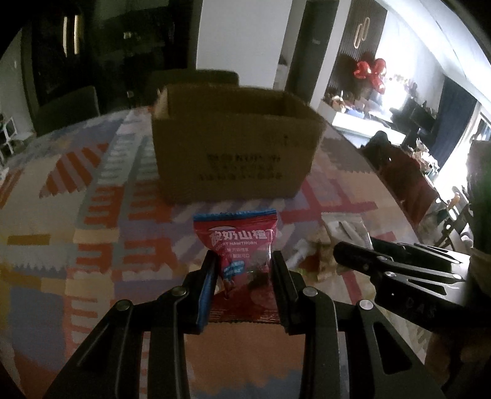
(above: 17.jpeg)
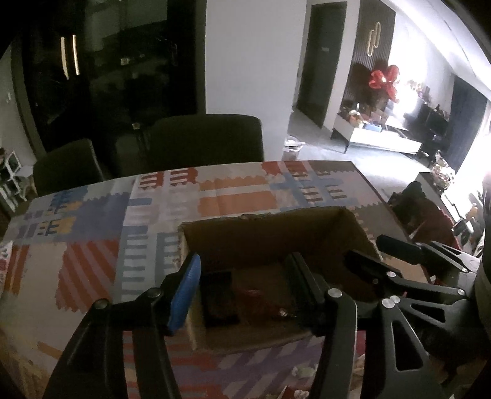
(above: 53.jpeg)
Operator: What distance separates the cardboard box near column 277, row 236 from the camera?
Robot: 10.5 in
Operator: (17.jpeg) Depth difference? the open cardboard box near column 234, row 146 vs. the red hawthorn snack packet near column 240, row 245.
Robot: 5.0 in
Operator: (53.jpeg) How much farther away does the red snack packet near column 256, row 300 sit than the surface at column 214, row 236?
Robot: 1.7 in
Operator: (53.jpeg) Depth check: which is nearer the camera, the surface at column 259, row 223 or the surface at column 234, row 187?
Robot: the surface at column 259, row 223
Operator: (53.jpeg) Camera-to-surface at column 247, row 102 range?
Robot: 45.6 in
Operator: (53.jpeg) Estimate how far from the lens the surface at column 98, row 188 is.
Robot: 18.0 in
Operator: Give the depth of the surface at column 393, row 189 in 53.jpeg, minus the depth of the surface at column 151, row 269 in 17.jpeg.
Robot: 58.6 in
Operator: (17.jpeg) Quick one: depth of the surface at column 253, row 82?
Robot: 49.8 in
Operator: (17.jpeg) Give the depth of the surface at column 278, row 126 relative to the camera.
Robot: 8.7 in
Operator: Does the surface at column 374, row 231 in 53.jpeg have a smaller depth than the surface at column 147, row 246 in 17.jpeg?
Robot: no
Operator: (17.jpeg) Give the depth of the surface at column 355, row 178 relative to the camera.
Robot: 17.0 in
